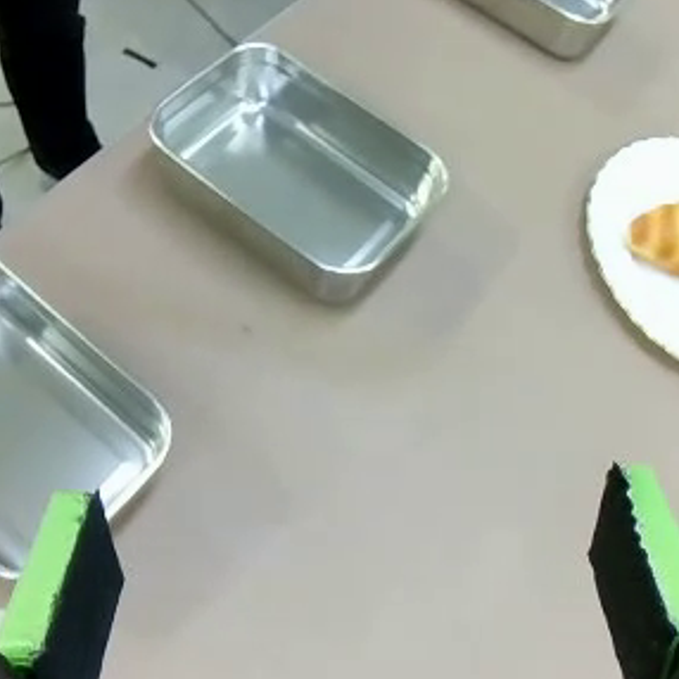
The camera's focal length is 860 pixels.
Q: Estimate depth: the container at pixel (293, 167).
A: Approx. 62.0 cm.
Q: How long is the container at pixel (293, 167)?
A: Approx. 18.8 cm.
